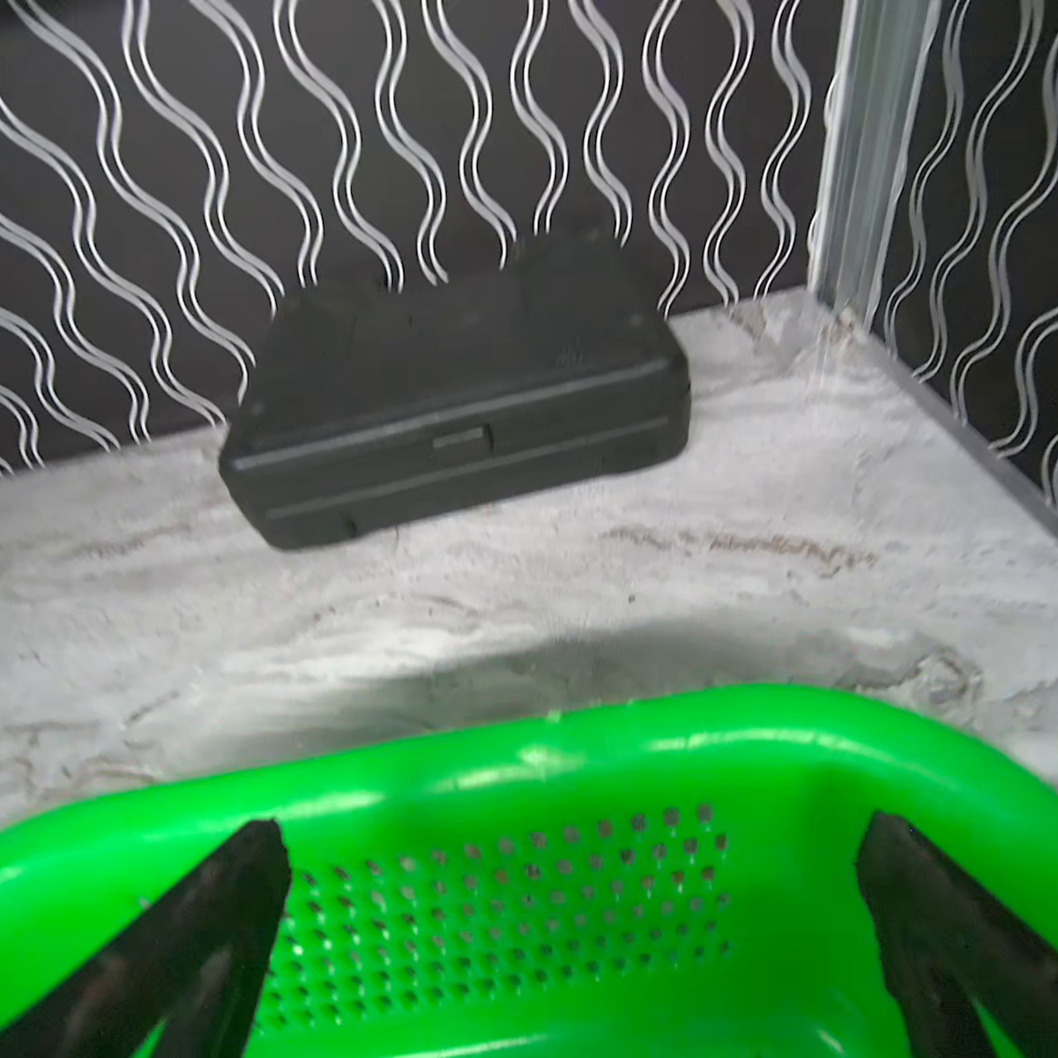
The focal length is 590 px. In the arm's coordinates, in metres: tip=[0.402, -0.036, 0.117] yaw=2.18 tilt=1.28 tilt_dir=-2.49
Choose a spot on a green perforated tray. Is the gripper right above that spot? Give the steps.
Green perforated tray: at (583, 741)
Where the gripper would land: (623, 981)
Gap right in the image ≈ -0.001 m
Gap up in the image ≈ 0.024 m
Image right, in the arm's axes = (cos(yaw), sin(yaw)) = (cos(2.18), sin(2.18)) = (-0.572, 0.820)
Image up, in the arm's axes = (-sin(yaw), cos(yaw)) = (-0.820, -0.572)
Move = gap right · image right + gap up · image up = -0.001 · (-0.572, 0.820) + 0.024 · (-0.820, -0.572) = (-0.019, -0.015) m
New position = tip + move = (0.402, -0.036) + (-0.019, -0.015) = (0.383, -0.051) m
Length of the move = √((-0.019)² + (-0.015)²) = 0.024 m
Lined up (within 0.02 m)? 0.024 ≥ 0.02, so no
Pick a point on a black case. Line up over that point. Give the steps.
Black case: at (456, 404)
Where the gripper would land: (623, 981)
Gap right in the image ≈ -0.068 m
Gap up in the image ≈ 0.205 m
Image right, in the arm's axes = (cos(yaw), sin(yaw)) = (cos(2.18), sin(2.18)) = (-0.572, 0.820)
Image up, in the arm's axes = (-sin(yaw), cos(yaw)) = (-0.820, -0.572)
Move = gap right · image right + gap up · image up = -0.068 · (-0.572, 0.820) + 0.205 · (-0.820, -0.572) = (-0.129, -0.173) m
New position = tip + move = (0.402, -0.036) + (-0.129, -0.173) = (0.273, -0.209) m
Length of the move = √((-0.129)² + (-0.173)²) = 0.216 m
Lined up to begin with (within 0.02 m)? 0.216 ≥ 0.02, so no
